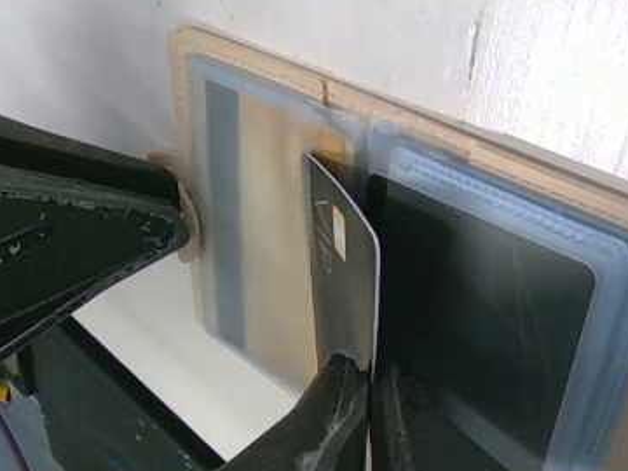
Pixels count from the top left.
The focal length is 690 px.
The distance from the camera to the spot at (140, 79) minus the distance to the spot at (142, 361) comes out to -77 millimeters.
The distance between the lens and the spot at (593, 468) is 136 millimeters.
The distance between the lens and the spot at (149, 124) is 229 millimeters.
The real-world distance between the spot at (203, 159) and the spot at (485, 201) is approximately 100 millimeters.
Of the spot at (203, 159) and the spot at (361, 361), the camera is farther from the spot at (203, 159).
